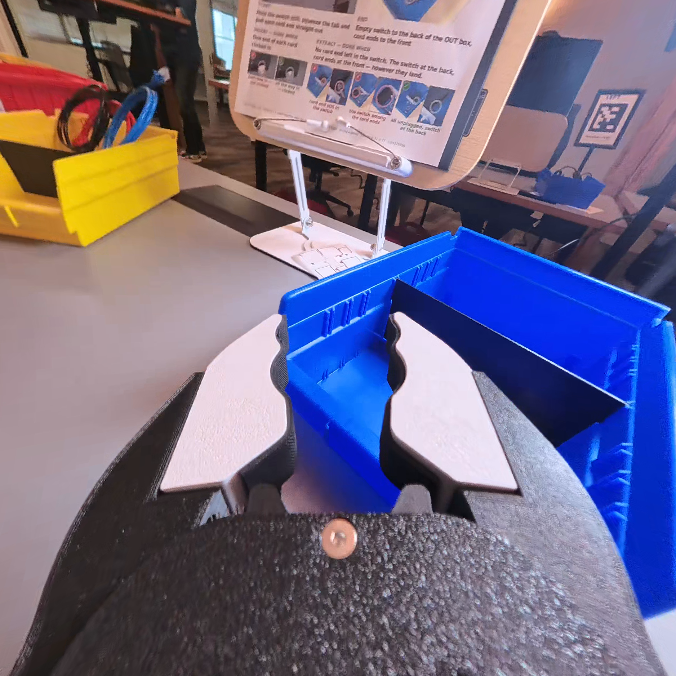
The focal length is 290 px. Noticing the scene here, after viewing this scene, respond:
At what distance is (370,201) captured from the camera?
2.018 meters

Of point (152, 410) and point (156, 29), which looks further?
point (156, 29)

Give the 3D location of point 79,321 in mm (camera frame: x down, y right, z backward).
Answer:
(-16, -252, -286)

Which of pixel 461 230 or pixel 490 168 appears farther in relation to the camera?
pixel 490 168

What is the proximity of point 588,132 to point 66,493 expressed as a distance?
9.856 ft

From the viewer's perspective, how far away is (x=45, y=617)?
4.5cm

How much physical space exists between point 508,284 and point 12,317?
1.692ft

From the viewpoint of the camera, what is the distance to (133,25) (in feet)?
8.464

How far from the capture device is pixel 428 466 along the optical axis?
0.214ft

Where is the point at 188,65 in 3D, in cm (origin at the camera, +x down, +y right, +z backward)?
(-270.1, -147.2, -285.9)

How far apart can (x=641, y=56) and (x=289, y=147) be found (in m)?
2.949

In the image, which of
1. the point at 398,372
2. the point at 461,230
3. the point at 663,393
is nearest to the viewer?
the point at 398,372

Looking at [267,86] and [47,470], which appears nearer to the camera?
[47,470]

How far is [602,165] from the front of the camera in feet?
6.508

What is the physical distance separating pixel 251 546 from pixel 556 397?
256 millimetres

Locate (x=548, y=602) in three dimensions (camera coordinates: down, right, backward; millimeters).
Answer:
(39, 31, -43)

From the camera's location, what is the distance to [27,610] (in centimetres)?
14.1

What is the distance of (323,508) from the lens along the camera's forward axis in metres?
0.193

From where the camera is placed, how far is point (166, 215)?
499 millimetres

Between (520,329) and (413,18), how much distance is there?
0.342 meters

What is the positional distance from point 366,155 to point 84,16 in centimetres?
376.6

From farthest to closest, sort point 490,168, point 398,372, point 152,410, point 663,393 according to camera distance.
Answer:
point 490,168 > point 152,410 > point 663,393 > point 398,372

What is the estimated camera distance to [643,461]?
0.152m
